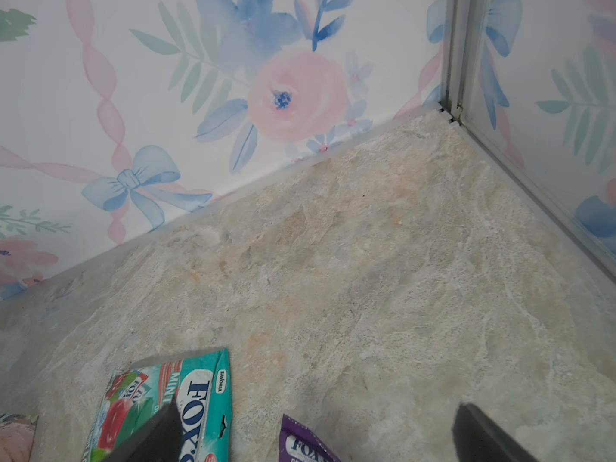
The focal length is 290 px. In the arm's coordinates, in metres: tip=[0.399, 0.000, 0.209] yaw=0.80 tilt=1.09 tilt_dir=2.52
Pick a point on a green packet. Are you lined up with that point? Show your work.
Green packet: at (193, 379)
Where the gripper would land if it went straight down: (378, 449)
Offset right in the picture ≈ -0.180 m
Offset up in the picture ≈ 0.061 m
Picture right, in the arm's axes = (cos(yaw), sin(yaw)) = (cos(0.80), sin(0.80)) = (0.697, 0.717)
Picture up, in the arm's axes = (-sin(yaw), cos(yaw)) = (-0.717, 0.697)
Move = offset right * picture right + offset up * picture up = -0.180 * (0.697, 0.717) + 0.061 * (-0.717, 0.697) = (-0.169, -0.087) m
Target = tip + move = (0.399, 0.000) + (-0.169, -0.087) = (0.230, -0.087) m
Distance to move = sqrt((-0.169)^2 + (-0.087)^2) = 0.190 m
Lined up (within 0.02 m)? 0.190 >= 0.02, so no
